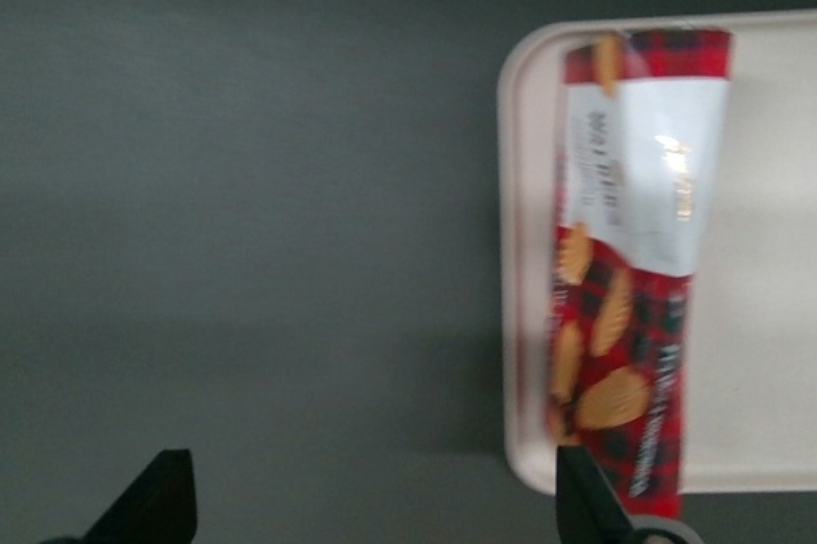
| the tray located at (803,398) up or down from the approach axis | down |
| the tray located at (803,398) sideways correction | 23 centimeters right |
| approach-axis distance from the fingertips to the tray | 18 centimeters |
